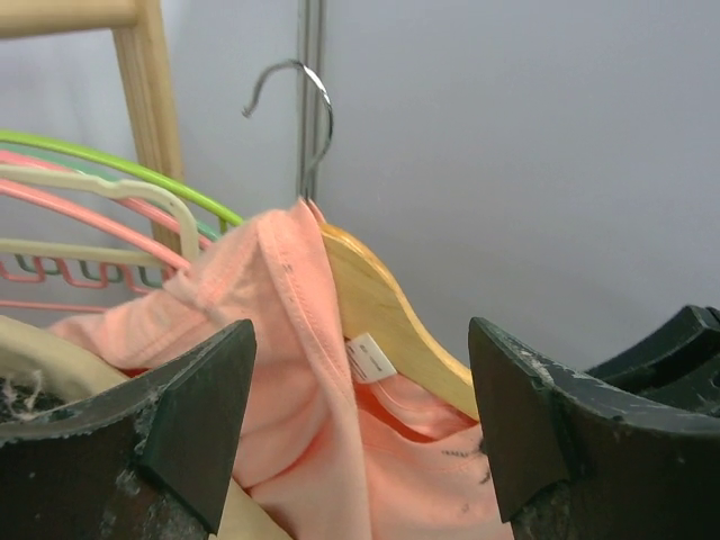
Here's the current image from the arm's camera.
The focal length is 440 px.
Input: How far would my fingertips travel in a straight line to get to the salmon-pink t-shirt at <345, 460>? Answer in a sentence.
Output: The gap between the jaw tips and the salmon-pink t-shirt is about 0.105 m.
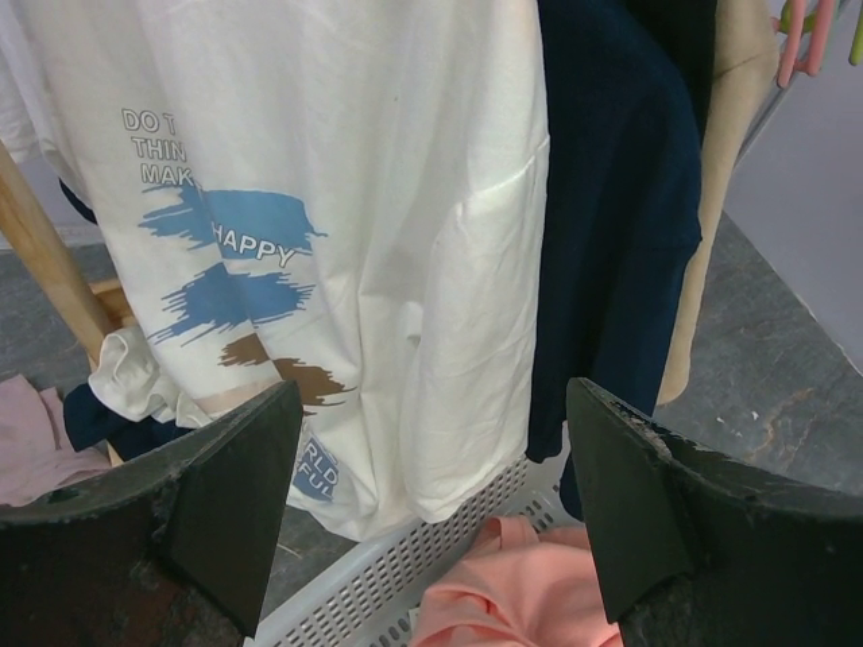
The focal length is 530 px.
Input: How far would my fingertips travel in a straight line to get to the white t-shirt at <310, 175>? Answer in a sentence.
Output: The gap between the jaw tips and the white t-shirt at <310, 175> is about 0.121 m.
